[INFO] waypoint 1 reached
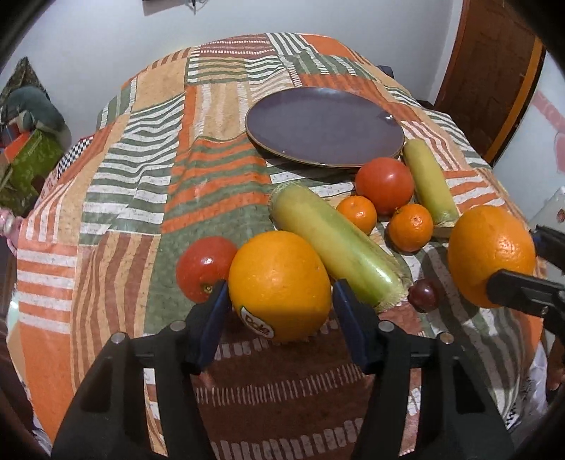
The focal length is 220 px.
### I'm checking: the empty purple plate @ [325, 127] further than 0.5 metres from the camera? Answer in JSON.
{"estimate": false}

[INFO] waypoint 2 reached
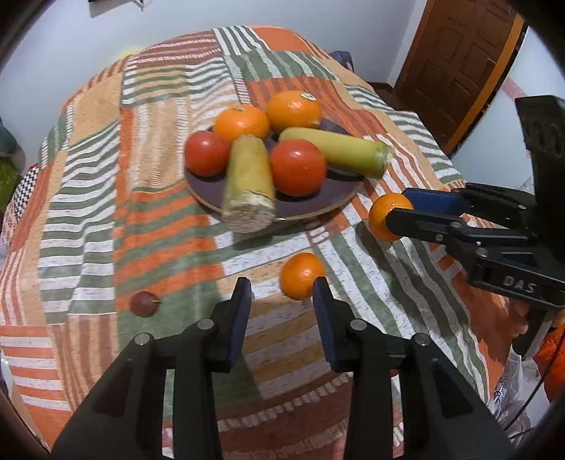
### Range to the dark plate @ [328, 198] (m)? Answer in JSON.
{"estimate_m": 0.187}

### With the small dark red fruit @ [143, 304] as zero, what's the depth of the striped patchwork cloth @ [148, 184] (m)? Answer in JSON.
{"estimate_m": 0.057}

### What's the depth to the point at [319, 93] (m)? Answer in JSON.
{"estimate_m": 0.321}

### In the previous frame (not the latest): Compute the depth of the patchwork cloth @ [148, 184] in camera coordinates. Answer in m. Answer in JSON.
{"estimate_m": 0.205}

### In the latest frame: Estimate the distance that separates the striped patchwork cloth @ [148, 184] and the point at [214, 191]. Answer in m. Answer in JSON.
{"estimate_m": 0.082}

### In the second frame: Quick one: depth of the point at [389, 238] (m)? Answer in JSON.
{"estimate_m": 0.144}

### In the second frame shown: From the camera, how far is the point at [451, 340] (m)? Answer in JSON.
{"estimate_m": 0.131}

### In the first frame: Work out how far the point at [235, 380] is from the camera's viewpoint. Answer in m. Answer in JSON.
{"estimate_m": 0.107}

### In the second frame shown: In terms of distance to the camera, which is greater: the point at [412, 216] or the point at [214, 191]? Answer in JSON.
{"estimate": "point at [214, 191]"}

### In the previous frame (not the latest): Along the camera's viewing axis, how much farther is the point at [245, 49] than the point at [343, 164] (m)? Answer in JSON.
{"estimate_m": 0.200}

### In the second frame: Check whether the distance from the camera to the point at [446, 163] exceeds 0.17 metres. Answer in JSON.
{"estimate": true}

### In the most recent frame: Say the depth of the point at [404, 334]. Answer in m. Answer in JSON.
{"estimate_m": 0.142}

